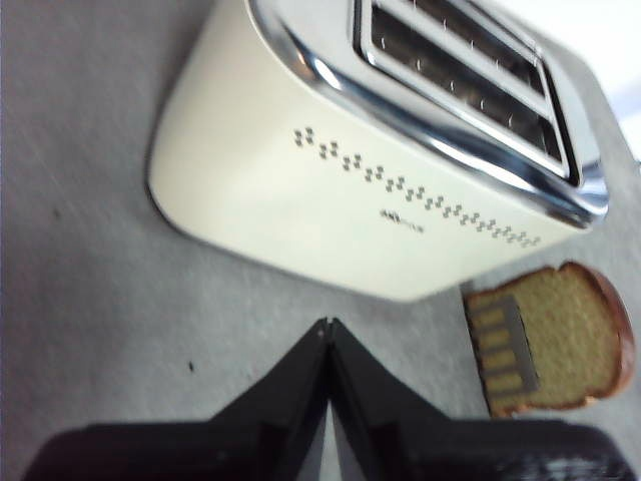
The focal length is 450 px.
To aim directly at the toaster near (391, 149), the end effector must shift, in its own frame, up.
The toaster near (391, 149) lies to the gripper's right.
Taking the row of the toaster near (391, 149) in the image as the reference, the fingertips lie below it.
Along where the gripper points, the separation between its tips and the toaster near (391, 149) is 9.0cm.
